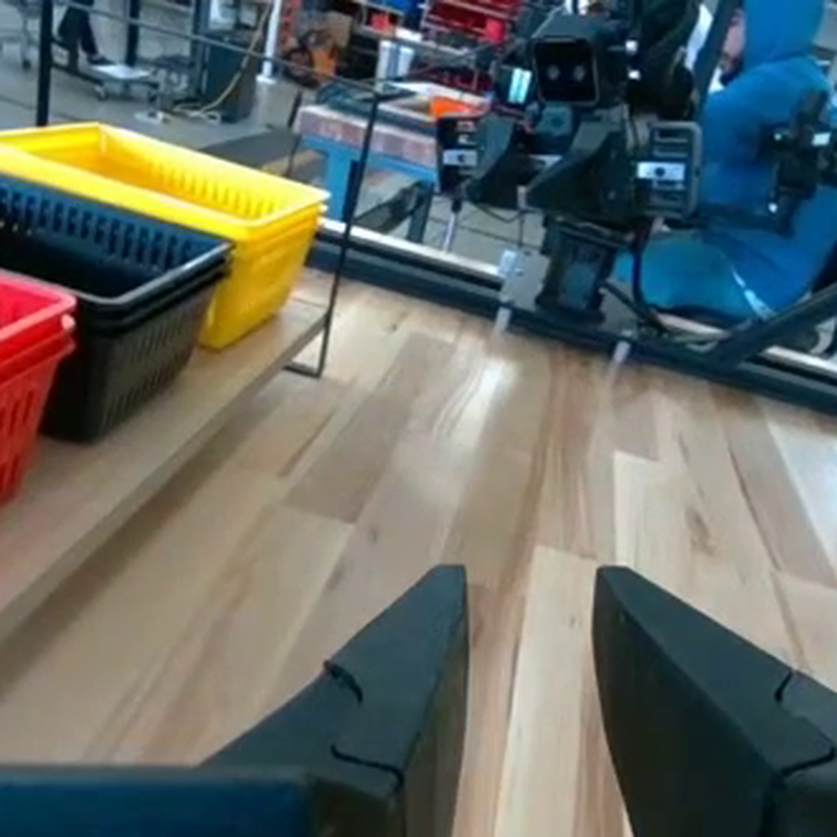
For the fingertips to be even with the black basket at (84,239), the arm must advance 29.7 centimetres.
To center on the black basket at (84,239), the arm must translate left.
